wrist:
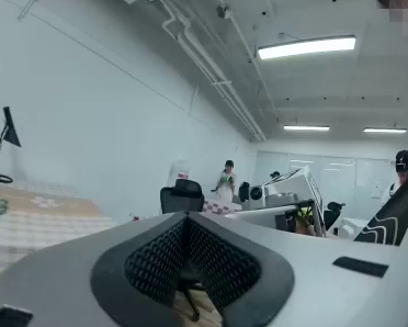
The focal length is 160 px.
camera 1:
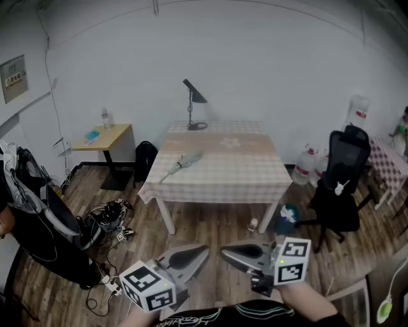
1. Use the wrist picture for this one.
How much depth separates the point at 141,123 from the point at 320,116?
7.6 ft, approximately.
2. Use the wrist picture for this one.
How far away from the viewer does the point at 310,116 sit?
14.4 ft from the camera.
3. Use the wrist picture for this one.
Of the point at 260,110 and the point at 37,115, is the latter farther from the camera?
no
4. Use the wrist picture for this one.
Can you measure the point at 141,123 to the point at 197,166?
Somewhere around 4.7 ft.
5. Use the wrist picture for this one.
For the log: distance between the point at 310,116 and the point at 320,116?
It comes to 1.0 ft.
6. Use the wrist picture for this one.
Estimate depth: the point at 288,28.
The depth is 6.5 ft.
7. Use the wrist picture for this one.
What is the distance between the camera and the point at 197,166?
10.2 ft.
